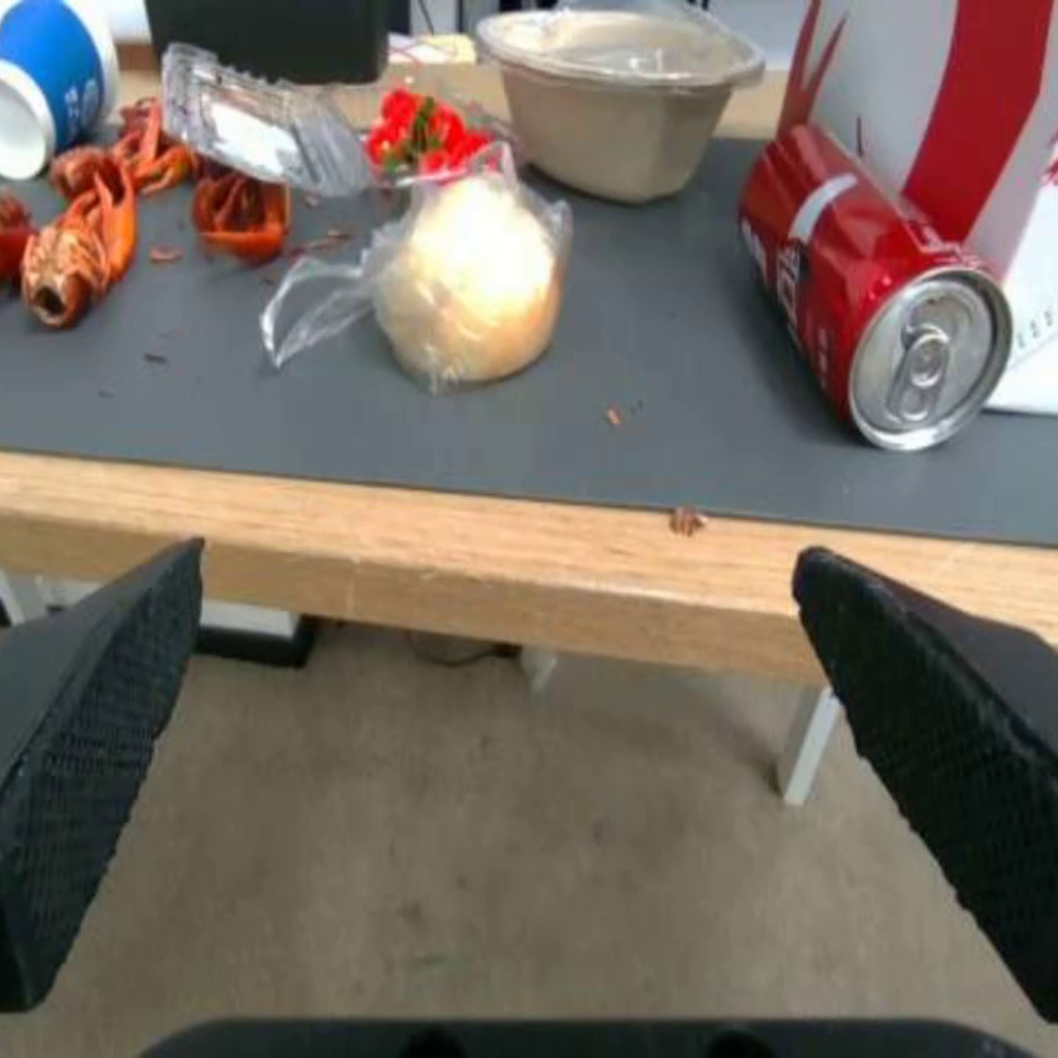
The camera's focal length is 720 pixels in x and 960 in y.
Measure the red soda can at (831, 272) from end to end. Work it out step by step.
Actual size ≈ 14.0 cm
Endpoints: (741, 198), (984, 399)
Apparent size = sqrt((984 - 741)^2 + (399 - 198)^2) = 315 px
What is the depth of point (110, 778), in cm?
9.1
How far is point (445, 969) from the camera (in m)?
0.94
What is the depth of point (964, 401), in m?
0.26
